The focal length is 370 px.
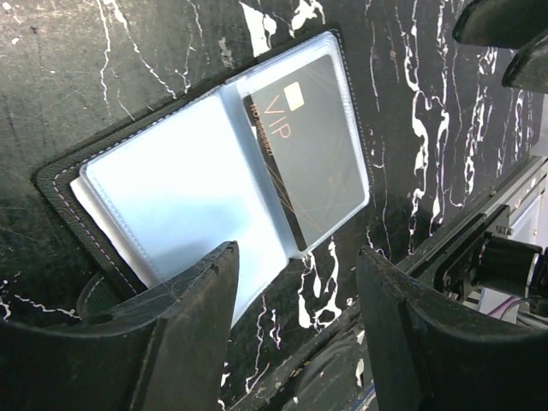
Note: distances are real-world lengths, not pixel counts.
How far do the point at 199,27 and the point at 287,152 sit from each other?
2.48 inches

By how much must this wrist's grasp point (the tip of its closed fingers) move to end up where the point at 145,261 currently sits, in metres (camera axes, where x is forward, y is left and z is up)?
(-0.005, 0.057, -0.002)

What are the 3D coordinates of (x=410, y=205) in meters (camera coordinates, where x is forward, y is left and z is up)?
(0.297, -0.113, 0.000)

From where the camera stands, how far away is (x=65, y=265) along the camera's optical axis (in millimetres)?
134

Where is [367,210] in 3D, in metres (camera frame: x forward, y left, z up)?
(0.255, -0.066, -0.003)

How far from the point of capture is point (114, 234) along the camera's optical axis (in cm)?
13.5

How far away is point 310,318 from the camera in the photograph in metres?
0.234

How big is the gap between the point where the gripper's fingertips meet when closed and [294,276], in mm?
71

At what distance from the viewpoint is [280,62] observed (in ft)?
0.537

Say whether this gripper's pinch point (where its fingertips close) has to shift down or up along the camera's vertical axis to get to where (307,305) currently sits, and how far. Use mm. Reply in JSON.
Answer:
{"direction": "down", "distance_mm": 43}

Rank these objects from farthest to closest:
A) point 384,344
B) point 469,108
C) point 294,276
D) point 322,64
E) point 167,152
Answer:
point 469,108 > point 294,276 > point 322,64 > point 167,152 > point 384,344

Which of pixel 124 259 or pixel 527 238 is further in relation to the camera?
pixel 527 238

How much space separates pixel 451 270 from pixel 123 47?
1.167 ft

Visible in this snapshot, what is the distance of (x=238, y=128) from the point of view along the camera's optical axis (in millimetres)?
159

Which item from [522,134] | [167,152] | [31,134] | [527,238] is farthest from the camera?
[527,238]

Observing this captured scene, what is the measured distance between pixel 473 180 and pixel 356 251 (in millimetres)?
209

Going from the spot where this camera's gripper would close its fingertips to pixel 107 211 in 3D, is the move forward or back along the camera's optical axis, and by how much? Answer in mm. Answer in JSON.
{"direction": "back", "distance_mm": 18}

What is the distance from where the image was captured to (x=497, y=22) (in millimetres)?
135

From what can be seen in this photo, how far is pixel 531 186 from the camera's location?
0.547 meters

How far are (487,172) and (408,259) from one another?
182 millimetres

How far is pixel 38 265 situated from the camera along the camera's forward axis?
0.423 feet

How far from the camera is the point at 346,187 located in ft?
0.667

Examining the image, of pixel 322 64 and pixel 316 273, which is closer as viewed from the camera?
pixel 322 64

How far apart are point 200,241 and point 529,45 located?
138 mm

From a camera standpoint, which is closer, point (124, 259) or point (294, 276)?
point (124, 259)

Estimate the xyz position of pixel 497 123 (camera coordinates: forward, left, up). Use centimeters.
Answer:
(40.2, -25.4, 9.3)

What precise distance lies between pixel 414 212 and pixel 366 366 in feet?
0.444
